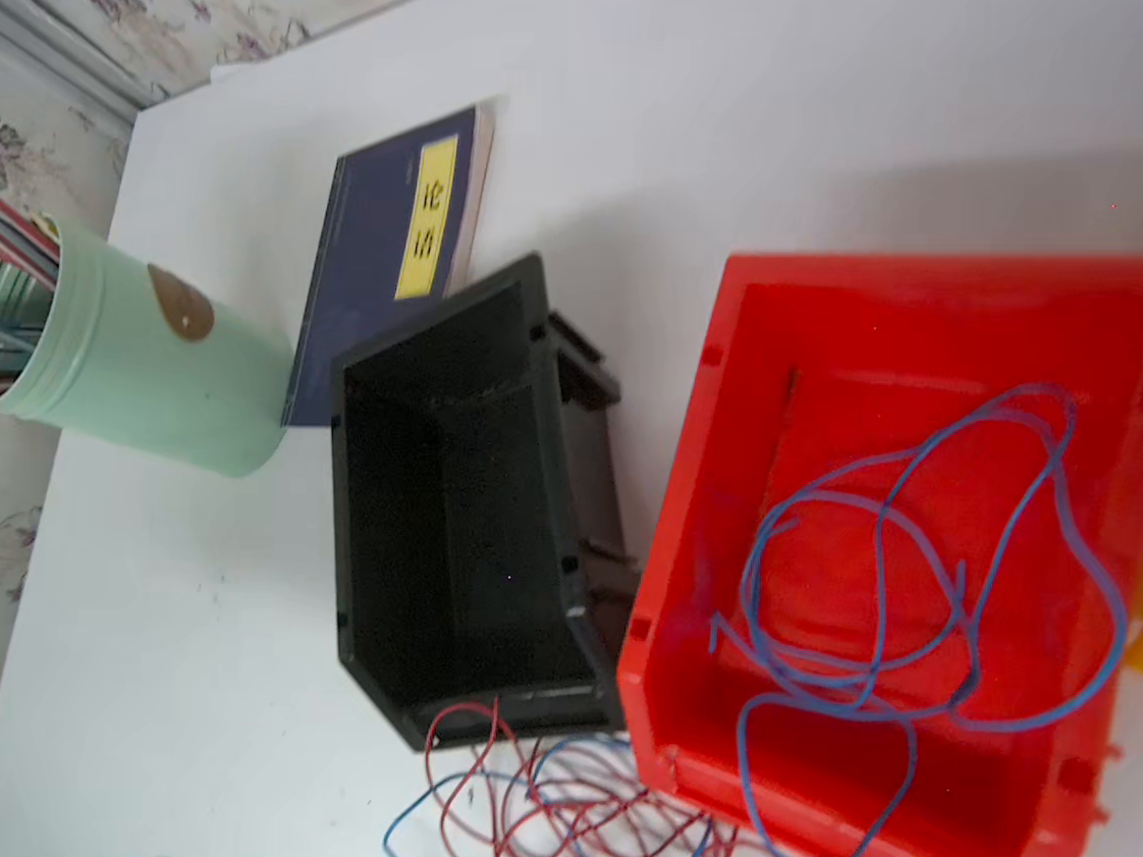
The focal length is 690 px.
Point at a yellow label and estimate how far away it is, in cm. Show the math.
Position in the image: (439, 155)
Edge pixels: (414, 295), (442, 141)
Size in the image = sqrt((442 - 414)^2 + (295 - 141)^2) = 157 px
True size: about 9.1 cm
Depth = focal length * true size / size in the image = 690 * 9.1 / 157 = 40.0 cm
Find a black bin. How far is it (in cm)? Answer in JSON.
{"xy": [486, 588], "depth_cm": 35.4}
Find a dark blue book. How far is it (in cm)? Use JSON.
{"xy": [398, 227], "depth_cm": 43.0}
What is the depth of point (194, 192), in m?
0.60
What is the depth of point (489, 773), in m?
0.33
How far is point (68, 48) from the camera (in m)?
0.64
